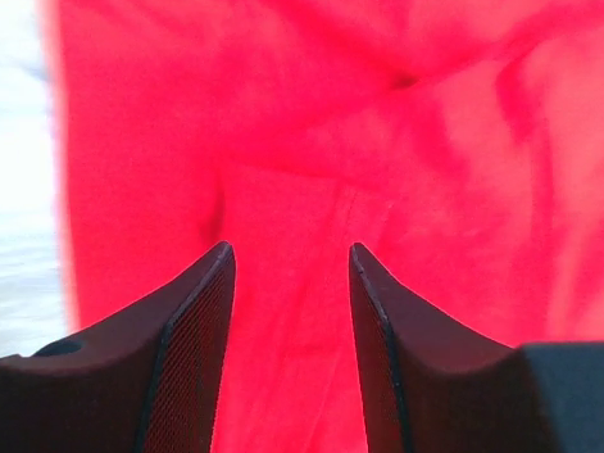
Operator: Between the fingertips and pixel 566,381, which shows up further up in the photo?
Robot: The fingertips
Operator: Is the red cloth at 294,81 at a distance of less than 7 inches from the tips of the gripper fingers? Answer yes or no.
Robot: Yes
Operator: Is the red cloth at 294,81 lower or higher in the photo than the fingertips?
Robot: Higher
